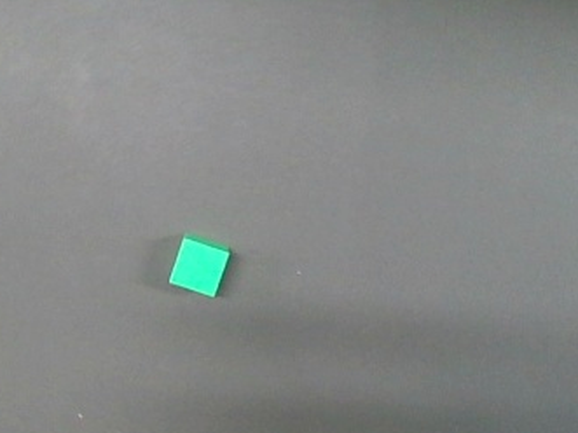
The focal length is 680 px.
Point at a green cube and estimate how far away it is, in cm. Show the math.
Location: (203, 261)
Edges: (191, 291), (208, 241)
Size in pixels = √((208 - 191)² + (291 - 241)²) = 53 px
True size ≈ 4.0 cm
Distance from the camera = focal length × true size / size in pixels = 680 × 4.0 / 53 = 51.3 cm
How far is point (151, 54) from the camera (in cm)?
49.8
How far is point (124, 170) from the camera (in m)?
0.52
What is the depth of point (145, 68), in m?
0.50
